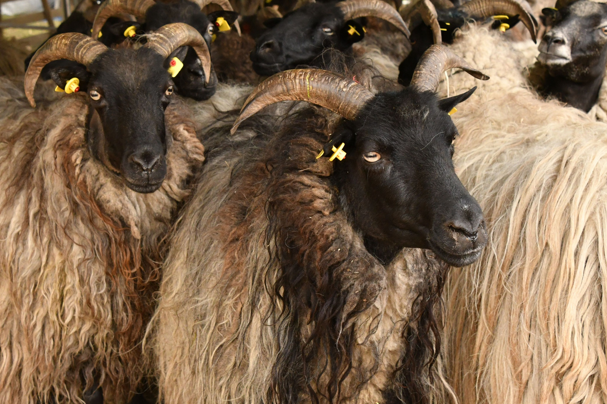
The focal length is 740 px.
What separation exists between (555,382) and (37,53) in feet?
8.88

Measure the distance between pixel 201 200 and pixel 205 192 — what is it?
5 cm

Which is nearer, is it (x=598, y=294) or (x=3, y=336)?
(x=598, y=294)

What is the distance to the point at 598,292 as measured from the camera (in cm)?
285

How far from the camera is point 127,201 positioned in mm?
3441

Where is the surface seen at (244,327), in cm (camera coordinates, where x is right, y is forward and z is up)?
(-24, 298, -50)

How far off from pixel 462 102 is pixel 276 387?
6.93 feet

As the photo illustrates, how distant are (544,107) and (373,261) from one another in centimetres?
180

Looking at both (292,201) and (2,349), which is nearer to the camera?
(292,201)

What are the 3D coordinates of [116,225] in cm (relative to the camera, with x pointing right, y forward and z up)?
(-86, 340, -11)

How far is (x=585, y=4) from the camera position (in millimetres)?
4936

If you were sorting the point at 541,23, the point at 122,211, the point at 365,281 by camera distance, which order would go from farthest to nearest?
the point at 541,23, the point at 122,211, the point at 365,281

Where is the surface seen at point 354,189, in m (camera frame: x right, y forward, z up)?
(0.19, 2.79, 0.05)

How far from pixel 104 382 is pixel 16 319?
527mm

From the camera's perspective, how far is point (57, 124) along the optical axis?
3.50 m

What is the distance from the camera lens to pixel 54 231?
339cm

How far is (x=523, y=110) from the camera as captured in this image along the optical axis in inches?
158

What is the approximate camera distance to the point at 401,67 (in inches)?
182

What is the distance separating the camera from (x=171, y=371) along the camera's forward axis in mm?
3375

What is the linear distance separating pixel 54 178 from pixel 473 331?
2.02 m

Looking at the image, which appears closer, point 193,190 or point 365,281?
point 365,281

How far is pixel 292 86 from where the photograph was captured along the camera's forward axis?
2799 millimetres

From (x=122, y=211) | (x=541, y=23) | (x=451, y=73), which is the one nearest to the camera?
(x=122, y=211)
